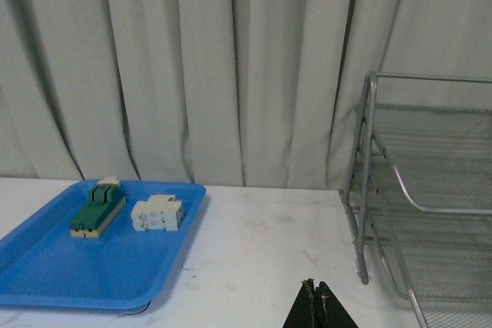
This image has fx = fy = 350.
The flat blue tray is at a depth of 0.495 m.
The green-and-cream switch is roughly 0.058 m across.
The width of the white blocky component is 0.083 m.
